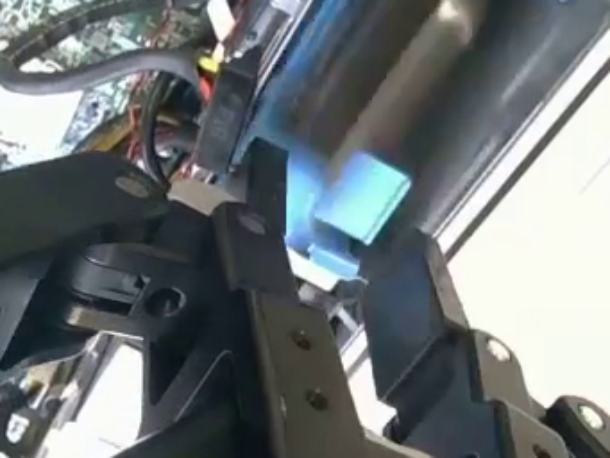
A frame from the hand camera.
Point (508, 118) lies at roughly 21.9 centimeters from the camera.
In the depth comparison of point (326, 220) and point (601, 97), the closer one is point (326, 220).
The distance from the camera to point (247, 432) comes out to 7.6 centimeters.
Point (326, 220) and point (473, 124) are 5.7 centimeters apart.
The distance of point (247, 432) from point (24, 144) is about 31.9 centimeters.
The direct distance between point (601, 97) and point (508, 118) works out to 17.6 centimeters.
Compared with point (473, 124), point (24, 144) is farther from the lens by 13.1 centimeters.
